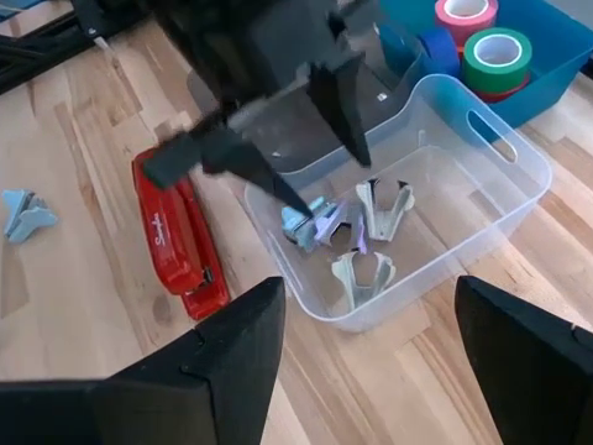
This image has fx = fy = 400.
- the blue bin near (562, 38) distance from fingertips (meters): 0.369
